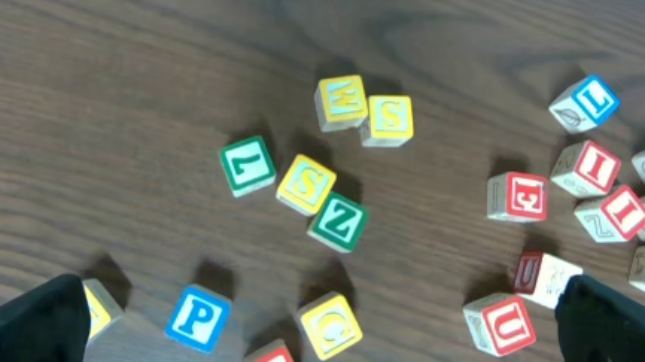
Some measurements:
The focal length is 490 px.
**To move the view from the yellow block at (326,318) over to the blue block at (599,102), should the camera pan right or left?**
right

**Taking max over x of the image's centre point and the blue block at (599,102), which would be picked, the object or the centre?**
the object

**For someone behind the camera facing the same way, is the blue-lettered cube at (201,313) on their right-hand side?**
no

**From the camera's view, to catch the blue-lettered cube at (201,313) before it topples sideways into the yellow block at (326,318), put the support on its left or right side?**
right

